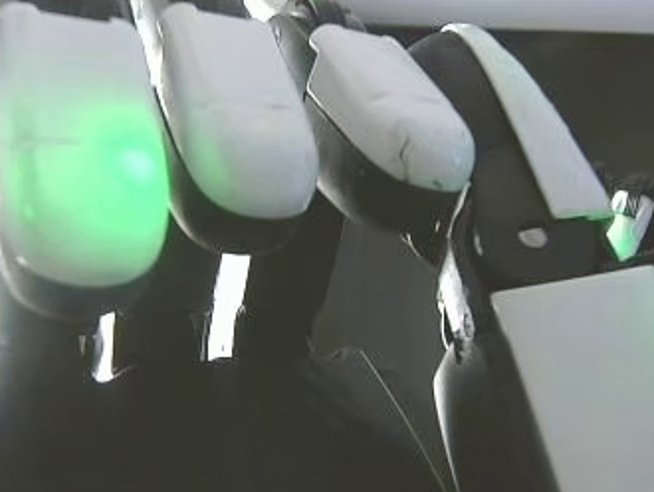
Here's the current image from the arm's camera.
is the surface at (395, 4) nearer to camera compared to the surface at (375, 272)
yes
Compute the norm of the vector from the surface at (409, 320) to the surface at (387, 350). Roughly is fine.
~0.06m
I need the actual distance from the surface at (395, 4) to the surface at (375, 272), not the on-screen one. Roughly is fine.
~0.37m
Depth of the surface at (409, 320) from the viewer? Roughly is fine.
~0.92m
